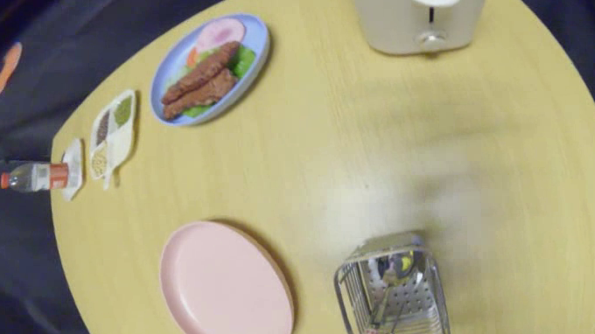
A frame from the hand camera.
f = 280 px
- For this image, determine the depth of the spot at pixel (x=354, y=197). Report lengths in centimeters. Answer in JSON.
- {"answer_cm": 28.4}
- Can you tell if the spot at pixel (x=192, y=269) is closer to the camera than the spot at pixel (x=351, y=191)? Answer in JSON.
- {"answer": false}
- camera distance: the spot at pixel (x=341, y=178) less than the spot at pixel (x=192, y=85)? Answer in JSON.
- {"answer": true}
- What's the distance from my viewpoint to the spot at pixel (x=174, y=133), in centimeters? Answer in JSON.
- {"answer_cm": 39.7}
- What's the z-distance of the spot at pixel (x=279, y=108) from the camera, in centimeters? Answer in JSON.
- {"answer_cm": 33.5}
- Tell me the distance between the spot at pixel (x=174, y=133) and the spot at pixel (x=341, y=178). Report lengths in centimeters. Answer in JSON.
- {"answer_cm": 26.9}
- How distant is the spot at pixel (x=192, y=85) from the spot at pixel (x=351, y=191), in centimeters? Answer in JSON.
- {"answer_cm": 26.2}
